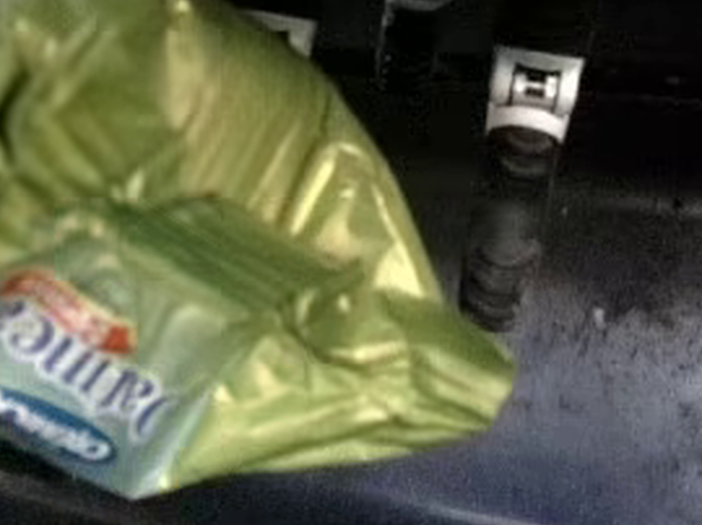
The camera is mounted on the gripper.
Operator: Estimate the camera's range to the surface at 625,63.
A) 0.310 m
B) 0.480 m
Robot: A
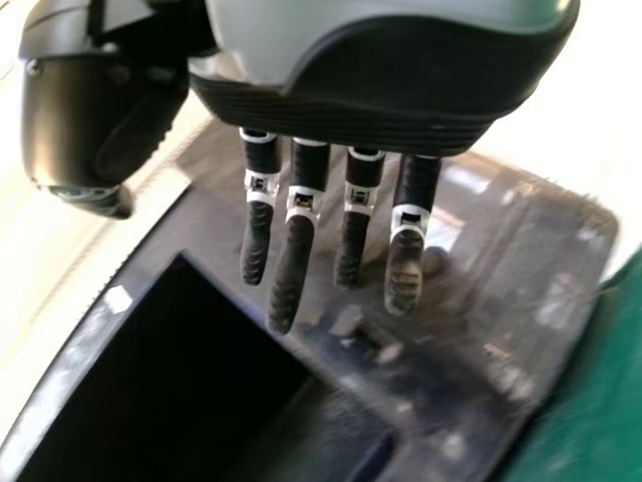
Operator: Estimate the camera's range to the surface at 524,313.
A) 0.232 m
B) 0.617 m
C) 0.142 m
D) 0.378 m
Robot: C
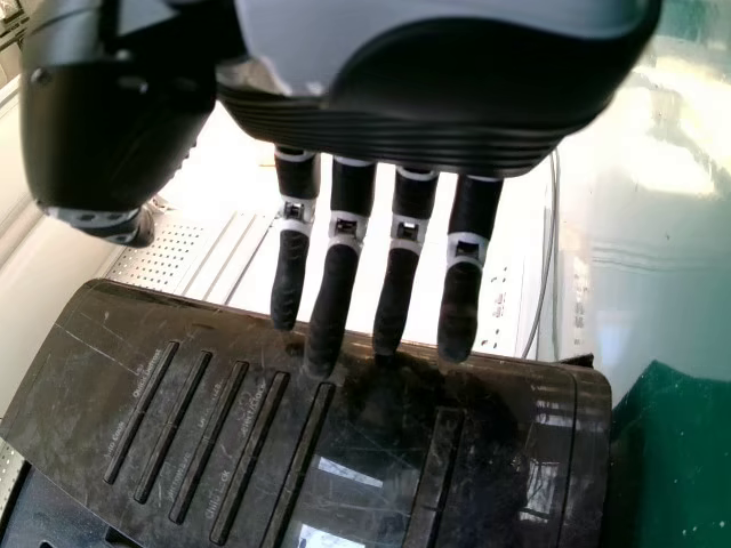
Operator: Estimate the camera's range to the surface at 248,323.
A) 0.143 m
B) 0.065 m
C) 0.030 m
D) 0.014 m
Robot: A
